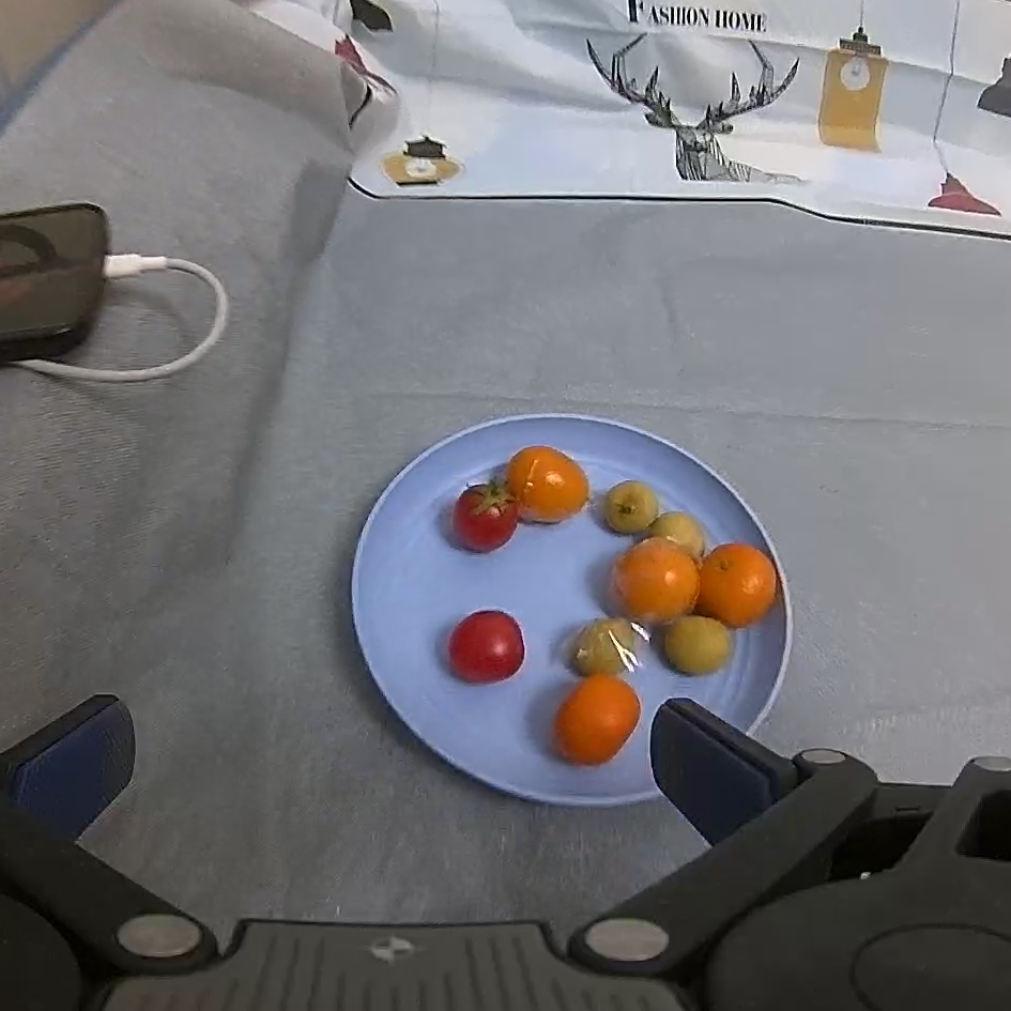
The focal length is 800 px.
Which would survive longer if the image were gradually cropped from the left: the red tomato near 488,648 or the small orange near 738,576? the small orange
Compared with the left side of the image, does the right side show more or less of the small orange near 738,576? more
